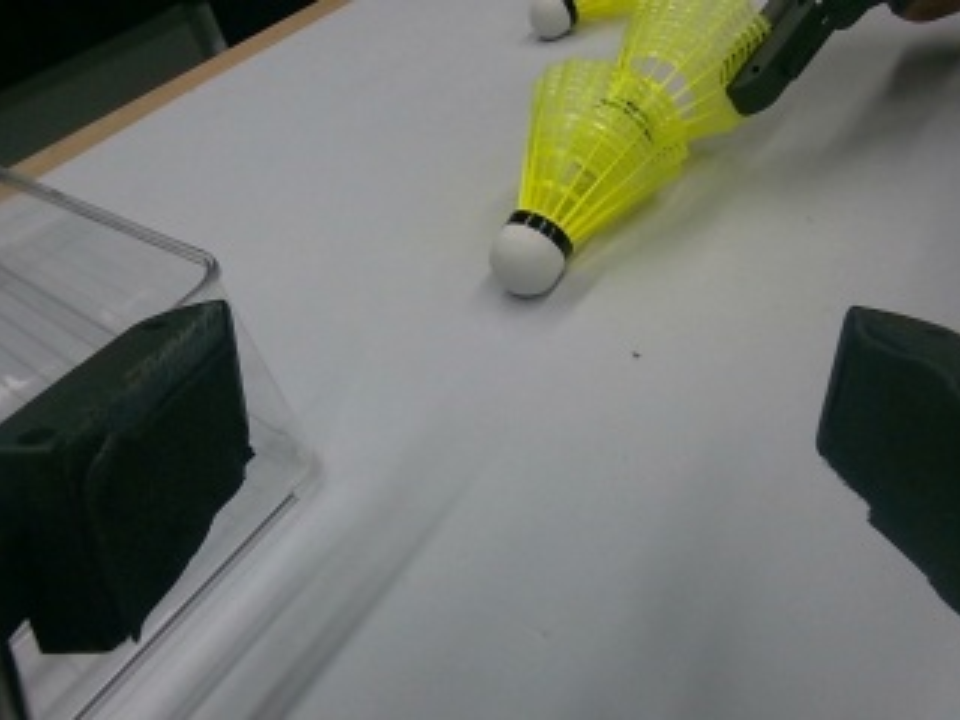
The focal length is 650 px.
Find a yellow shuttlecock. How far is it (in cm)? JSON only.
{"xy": [691, 37], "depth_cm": 24.9}
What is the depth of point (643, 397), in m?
0.202
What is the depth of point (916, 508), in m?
0.075
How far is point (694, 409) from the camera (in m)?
0.195
